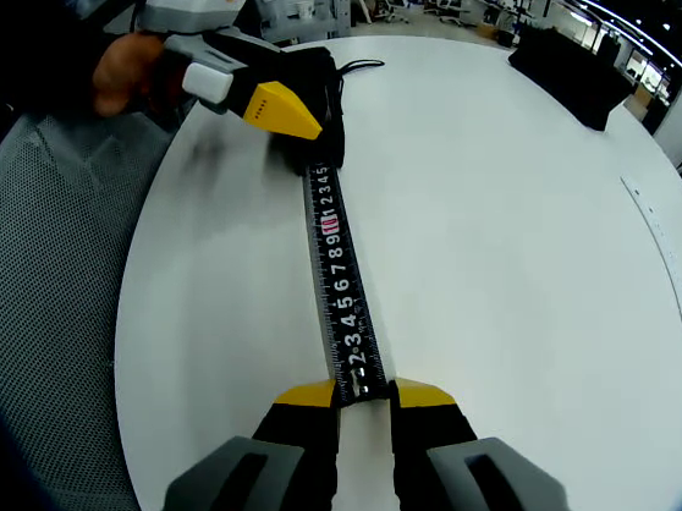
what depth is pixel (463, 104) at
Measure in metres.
0.235
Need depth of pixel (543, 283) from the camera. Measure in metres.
0.136
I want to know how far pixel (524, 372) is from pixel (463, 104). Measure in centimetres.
27.3
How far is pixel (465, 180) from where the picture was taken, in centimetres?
18.0
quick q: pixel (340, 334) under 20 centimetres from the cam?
Yes.
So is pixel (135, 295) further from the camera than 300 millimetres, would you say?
No.
